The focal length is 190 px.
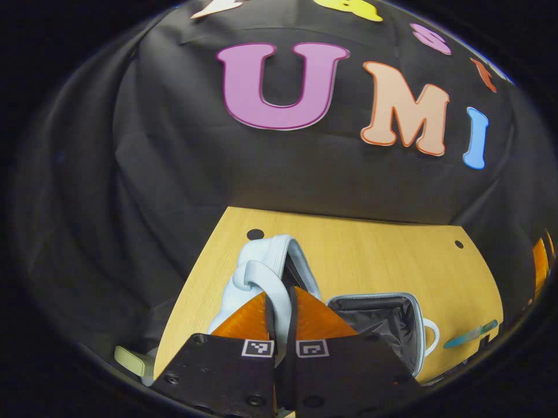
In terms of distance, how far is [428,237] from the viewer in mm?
530

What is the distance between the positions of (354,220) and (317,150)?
1.041ft

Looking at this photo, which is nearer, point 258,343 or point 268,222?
point 258,343

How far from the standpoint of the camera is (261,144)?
48.7 cm

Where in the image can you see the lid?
(263,263)

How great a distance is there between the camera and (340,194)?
568 millimetres

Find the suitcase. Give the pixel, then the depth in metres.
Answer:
(379, 319), 0.297 metres

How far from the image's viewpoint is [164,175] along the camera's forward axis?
56.8cm

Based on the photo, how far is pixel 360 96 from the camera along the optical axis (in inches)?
13.87

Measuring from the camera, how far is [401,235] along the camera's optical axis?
21.68 inches

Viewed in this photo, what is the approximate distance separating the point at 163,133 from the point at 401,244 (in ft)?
2.927

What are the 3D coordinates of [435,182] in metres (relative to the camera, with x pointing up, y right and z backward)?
(0.109, 0.540, -0.469)

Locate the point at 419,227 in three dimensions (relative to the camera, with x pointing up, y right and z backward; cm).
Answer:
(-7.9, 55.5, -58.2)

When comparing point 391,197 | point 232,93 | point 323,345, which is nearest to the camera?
point 323,345

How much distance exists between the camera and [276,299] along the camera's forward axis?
11.7cm

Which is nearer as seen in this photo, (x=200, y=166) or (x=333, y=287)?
(x=333, y=287)

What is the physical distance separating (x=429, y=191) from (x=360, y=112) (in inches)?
15.79

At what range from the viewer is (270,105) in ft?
1.320

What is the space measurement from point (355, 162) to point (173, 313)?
0.649m
